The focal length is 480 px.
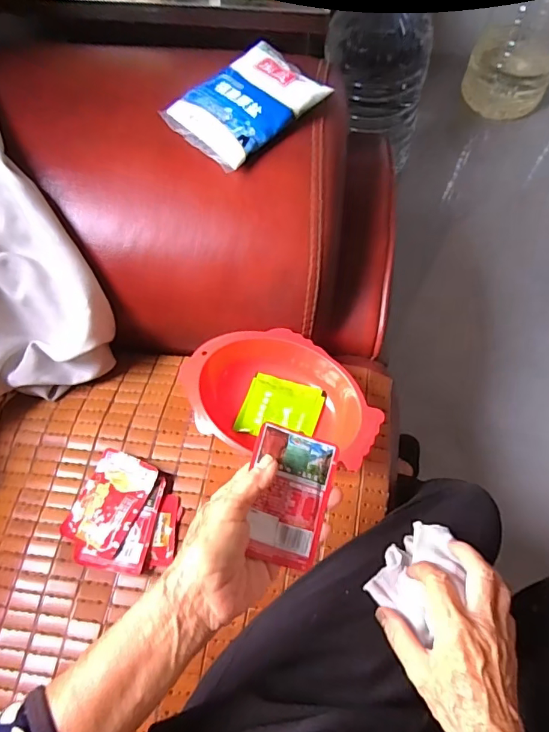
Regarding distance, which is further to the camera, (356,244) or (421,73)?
(421,73)

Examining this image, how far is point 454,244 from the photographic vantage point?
1681 mm

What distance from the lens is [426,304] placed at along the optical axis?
1.11m

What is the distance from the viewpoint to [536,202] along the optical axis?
62.75 inches

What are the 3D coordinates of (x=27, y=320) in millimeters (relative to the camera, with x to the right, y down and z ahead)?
(-287, -53, 553)

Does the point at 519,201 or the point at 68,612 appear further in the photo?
the point at 519,201

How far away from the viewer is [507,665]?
347mm

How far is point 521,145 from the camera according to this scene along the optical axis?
1514 millimetres

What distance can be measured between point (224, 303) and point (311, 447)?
0.740ft

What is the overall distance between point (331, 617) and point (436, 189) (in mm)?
1516

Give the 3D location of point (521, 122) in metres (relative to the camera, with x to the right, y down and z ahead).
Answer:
(0.762, -0.749, 1.468)

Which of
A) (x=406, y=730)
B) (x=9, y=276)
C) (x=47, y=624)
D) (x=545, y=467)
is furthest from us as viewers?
(x=545, y=467)

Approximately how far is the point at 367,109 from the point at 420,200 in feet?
1.82

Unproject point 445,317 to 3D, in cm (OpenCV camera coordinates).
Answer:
(39.4, -11.1, 109.4)

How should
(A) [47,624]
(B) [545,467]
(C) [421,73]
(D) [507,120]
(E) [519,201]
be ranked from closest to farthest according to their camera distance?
1. (A) [47,624]
2. (B) [545,467]
3. (C) [421,73]
4. (D) [507,120]
5. (E) [519,201]

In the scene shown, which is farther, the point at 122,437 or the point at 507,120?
the point at 507,120

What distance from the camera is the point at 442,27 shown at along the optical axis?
1.31 metres

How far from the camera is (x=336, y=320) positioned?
590 mm

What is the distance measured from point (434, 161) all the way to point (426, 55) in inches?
21.49

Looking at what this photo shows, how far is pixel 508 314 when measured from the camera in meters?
1.07

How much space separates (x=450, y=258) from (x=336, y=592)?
1.51 m

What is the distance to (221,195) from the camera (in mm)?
519

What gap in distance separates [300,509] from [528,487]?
772mm
